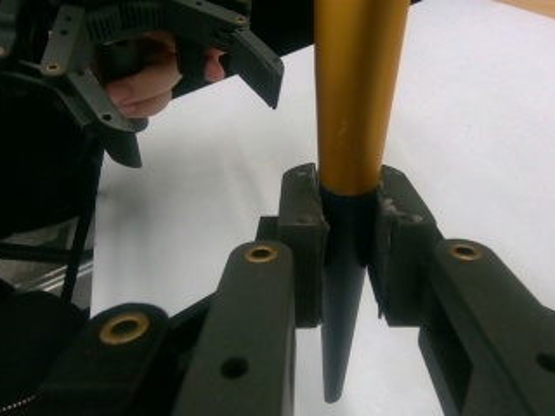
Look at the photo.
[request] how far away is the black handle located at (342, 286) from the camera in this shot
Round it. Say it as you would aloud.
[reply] Ten centimetres
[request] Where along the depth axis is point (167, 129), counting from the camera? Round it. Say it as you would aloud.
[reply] Forty-three centimetres
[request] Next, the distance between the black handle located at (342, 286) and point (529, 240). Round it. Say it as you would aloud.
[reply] Seventeen centimetres
